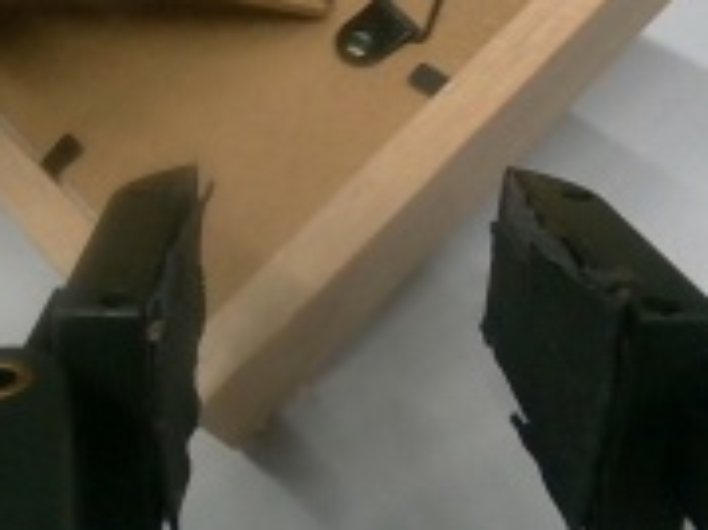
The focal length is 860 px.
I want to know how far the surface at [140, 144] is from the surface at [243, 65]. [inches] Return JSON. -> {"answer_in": 0.9}
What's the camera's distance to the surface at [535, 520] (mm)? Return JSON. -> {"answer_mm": 140}
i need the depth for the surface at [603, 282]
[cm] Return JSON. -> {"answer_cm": 7.6}
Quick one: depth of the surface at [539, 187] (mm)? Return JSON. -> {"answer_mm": 93}
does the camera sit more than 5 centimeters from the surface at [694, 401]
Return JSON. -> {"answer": true}
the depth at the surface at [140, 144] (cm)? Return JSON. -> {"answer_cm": 14.2}
